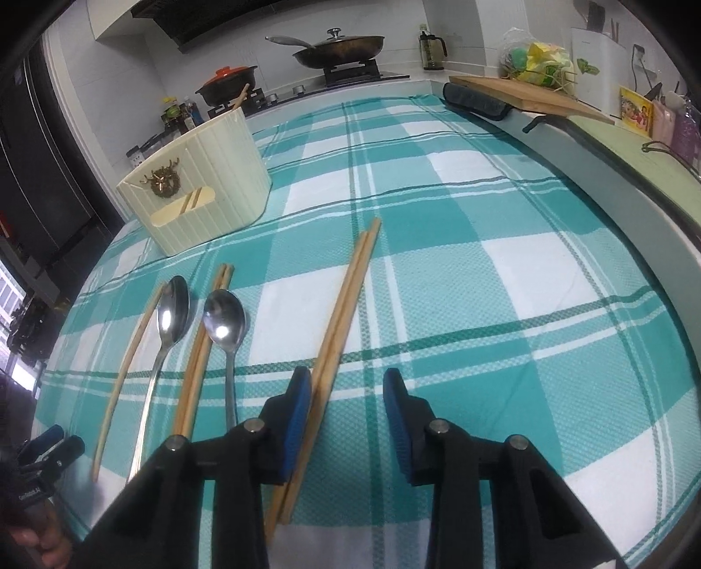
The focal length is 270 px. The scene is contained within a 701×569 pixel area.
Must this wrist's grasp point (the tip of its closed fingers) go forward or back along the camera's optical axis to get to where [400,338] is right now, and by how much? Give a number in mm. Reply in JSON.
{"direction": "forward", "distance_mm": 27}

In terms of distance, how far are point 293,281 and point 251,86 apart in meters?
0.968

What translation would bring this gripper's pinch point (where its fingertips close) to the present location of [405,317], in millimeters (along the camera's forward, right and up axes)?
(35, 36, 27)

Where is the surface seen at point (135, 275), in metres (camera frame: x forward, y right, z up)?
(0.302, -0.305, 0.040)

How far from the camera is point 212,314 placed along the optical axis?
0.177m

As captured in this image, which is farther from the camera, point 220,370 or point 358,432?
point 220,370

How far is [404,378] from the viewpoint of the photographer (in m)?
0.140

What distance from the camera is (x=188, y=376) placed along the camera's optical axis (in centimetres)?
16.8

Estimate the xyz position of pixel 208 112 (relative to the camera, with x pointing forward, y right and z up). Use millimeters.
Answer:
(703, -499, 694)

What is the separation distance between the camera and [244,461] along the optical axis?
0.201 feet

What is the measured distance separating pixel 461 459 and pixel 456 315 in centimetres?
10.6

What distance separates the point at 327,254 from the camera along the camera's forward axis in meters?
0.218

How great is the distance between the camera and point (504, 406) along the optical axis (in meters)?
0.115

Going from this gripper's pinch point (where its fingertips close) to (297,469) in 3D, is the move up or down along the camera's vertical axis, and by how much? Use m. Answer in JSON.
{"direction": "down", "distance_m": 0.050}

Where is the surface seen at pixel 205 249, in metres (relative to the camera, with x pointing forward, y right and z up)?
(0.277, -0.162, 0.062)

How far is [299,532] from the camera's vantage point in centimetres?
9.7

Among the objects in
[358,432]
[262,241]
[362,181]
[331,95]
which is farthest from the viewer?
[331,95]

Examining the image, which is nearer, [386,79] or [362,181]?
[362,181]

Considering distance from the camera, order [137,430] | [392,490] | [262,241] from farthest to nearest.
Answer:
[262,241] > [137,430] > [392,490]

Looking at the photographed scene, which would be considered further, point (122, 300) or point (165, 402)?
point (122, 300)

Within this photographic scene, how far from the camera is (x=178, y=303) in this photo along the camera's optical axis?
199 millimetres

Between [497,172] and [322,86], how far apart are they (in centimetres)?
81.2

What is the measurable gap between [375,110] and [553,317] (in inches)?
23.00

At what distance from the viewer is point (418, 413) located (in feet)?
0.283

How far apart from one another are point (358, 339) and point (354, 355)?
1.1 cm

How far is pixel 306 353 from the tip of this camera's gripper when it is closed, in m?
0.044

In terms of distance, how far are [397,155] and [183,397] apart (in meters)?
0.356
